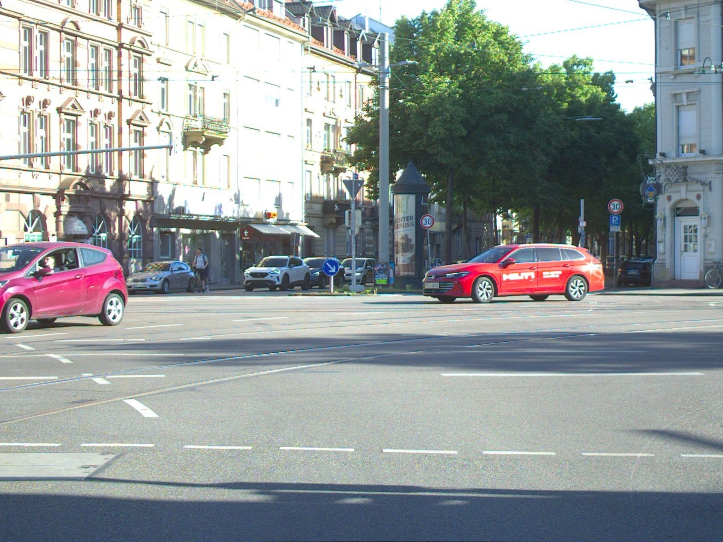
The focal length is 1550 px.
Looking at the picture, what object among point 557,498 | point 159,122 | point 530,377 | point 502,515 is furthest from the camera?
point 159,122

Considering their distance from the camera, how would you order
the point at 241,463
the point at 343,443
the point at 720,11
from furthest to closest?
the point at 720,11 → the point at 343,443 → the point at 241,463

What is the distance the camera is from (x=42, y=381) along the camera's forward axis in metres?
16.0

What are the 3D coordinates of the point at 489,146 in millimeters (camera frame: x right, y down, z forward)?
(5712, -5534, 69137)

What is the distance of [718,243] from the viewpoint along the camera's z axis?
5772 centimetres

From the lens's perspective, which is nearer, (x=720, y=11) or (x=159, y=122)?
(x=720, y=11)

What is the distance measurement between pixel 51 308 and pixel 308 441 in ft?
48.8

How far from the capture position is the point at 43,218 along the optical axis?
66.3 metres

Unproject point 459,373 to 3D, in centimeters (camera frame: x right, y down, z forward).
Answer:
(110, 113, 1723)

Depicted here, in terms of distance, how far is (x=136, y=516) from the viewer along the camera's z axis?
837cm

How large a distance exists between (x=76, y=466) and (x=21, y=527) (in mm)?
2027

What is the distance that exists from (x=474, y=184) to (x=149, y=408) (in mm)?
61461

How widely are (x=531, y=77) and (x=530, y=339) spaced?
4737 cm

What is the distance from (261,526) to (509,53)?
6075 centimetres

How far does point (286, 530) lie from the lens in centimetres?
801

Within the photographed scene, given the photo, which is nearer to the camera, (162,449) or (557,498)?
(557,498)

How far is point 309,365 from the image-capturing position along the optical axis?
1787 centimetres

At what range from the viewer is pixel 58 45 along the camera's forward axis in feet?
220

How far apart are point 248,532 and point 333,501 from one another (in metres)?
1.02

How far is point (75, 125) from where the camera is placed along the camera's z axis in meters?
68.2

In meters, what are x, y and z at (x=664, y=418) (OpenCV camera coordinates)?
(2.58, 1.25, 13.13)

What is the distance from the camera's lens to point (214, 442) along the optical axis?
11.2 m

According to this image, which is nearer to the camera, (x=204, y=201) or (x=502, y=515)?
(x=502, y=515)
